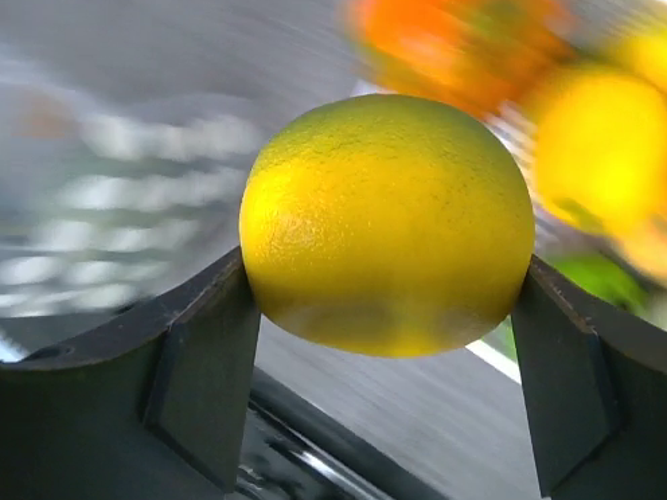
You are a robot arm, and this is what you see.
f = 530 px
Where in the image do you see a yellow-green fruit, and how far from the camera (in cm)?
<387, 223>, 11 cm
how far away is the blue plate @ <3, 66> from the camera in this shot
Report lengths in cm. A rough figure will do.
This image doesn't seem to have a blue plate in it.
